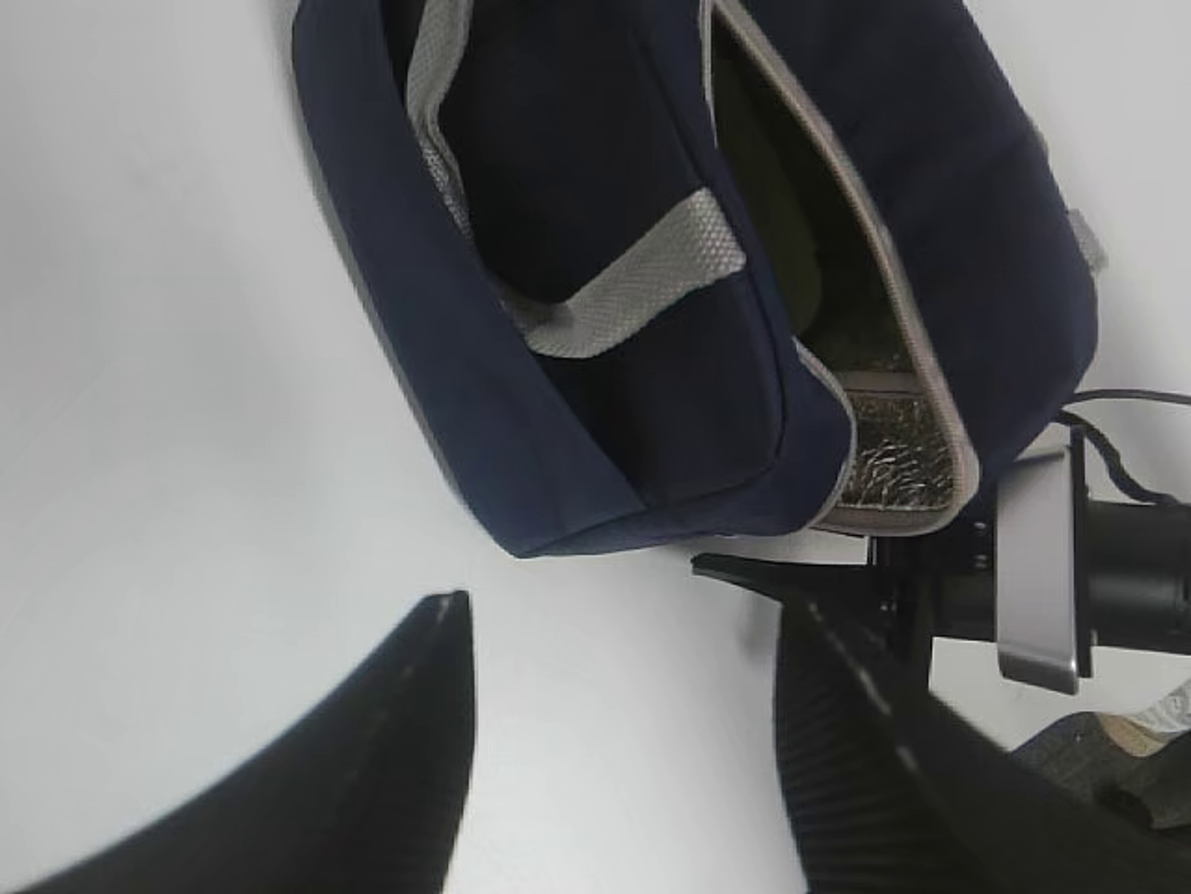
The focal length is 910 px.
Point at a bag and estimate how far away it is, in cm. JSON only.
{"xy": [613, 354], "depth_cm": 26.3}
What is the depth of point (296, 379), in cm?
36.0
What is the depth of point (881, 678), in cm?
9.2
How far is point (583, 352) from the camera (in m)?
0.267
